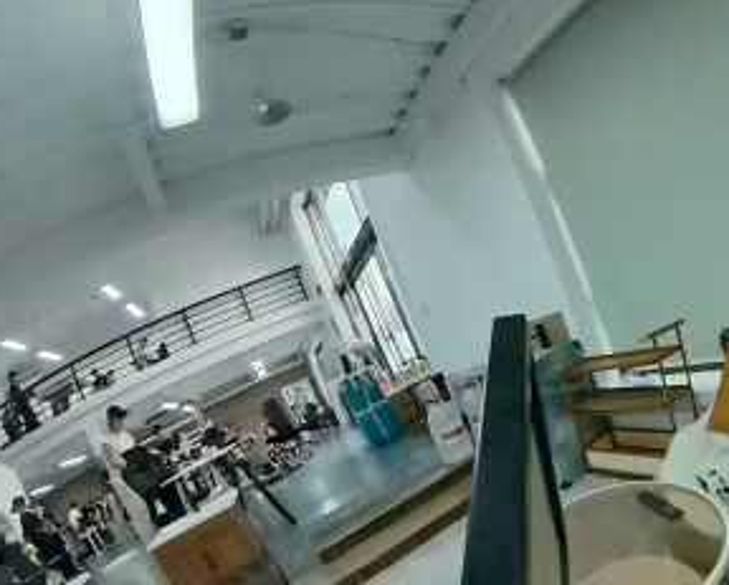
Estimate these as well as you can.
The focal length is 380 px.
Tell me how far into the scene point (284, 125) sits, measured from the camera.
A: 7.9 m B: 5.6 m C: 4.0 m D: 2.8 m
D
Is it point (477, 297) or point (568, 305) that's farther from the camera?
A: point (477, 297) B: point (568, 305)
A
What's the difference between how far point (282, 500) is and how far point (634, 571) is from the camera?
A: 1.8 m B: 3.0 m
B
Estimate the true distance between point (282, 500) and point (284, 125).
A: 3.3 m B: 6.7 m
A
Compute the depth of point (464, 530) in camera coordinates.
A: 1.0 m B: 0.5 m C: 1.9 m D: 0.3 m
C
